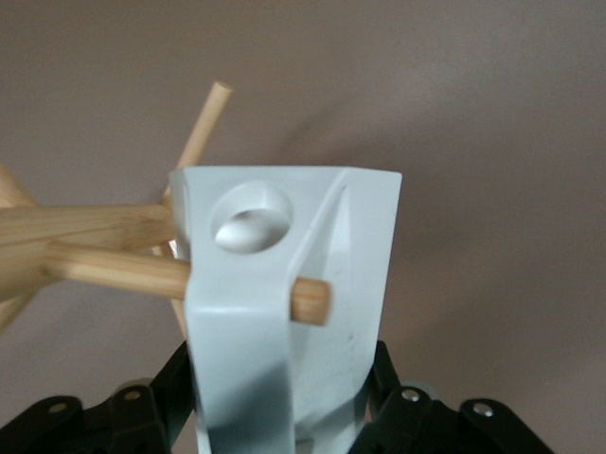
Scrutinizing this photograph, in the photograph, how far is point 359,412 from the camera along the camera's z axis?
138 millimetres

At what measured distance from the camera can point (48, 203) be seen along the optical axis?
34.4 centimetres

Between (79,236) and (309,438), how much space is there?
0.099m

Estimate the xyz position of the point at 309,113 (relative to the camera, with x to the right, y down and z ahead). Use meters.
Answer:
(0.003, -0.113, 0.351)

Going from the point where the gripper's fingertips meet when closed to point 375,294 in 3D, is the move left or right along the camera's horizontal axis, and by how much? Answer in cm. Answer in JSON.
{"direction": "right", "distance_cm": 3.5}

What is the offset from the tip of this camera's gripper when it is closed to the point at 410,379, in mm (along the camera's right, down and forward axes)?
(118, 91, 213)

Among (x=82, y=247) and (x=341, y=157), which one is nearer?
(x=82, y=247)

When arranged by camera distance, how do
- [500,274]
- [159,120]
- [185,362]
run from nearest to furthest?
[185,362]
[159,120]
[500,274]

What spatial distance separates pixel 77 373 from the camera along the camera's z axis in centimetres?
35.8

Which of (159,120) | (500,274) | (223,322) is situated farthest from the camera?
(500,274)

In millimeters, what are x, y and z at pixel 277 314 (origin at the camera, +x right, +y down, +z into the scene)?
(-7, 20, 87)

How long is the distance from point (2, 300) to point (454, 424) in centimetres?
12.4

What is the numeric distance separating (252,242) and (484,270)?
1.090ft

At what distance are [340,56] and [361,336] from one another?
29.9 centimetres

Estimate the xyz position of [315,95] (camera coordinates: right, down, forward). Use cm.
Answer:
(0.9, -13.0, 34.9)

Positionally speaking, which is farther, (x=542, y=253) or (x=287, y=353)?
(x=542, y=253)

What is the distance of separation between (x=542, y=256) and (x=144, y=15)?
1.486ft

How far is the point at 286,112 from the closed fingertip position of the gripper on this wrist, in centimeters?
25.5

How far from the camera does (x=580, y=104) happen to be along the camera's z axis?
36.4 cm

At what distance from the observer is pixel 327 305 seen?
91 mm

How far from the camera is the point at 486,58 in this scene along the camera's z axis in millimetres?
355

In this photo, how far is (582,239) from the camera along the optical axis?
1.228 ft

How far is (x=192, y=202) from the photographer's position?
0.104 meters

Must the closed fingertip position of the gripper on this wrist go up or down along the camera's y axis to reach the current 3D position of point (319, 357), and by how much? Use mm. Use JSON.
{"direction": "up", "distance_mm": 21}

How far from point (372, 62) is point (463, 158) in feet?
0.423

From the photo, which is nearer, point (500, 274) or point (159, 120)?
point (159, 120)

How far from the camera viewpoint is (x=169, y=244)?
0.177 metres
